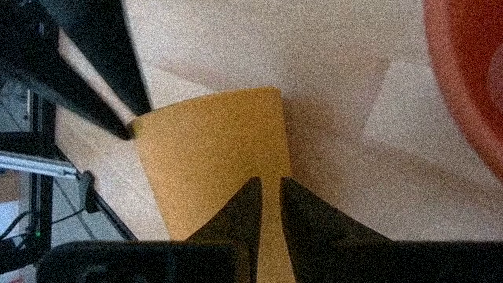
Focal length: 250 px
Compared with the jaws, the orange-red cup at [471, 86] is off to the right.
